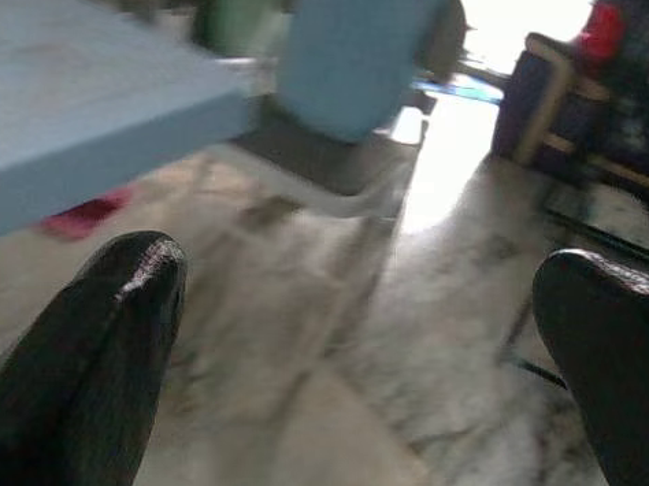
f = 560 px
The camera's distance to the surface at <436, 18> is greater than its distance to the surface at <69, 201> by 0.690 metres.
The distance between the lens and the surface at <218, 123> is 0.445 metres.
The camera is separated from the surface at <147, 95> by 0.405 metres.
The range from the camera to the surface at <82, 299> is 0.074 metres.
